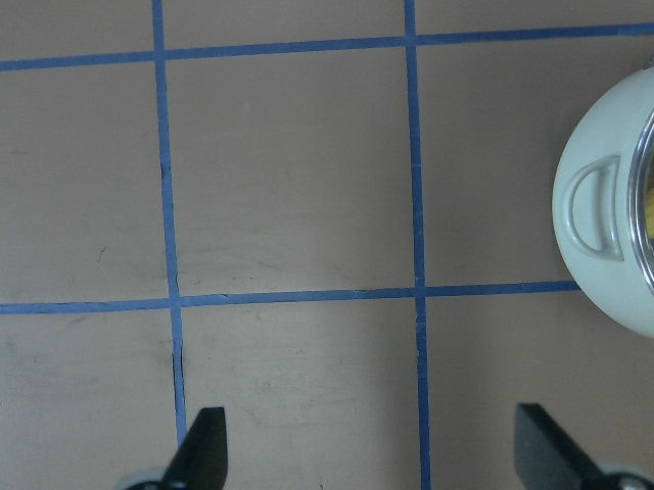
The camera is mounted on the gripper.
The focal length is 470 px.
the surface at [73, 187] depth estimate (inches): 18.1
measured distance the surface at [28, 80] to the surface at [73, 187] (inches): 4.4
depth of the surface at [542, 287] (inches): 17.7
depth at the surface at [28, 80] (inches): 17.9
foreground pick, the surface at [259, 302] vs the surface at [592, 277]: surface at [592, 277]
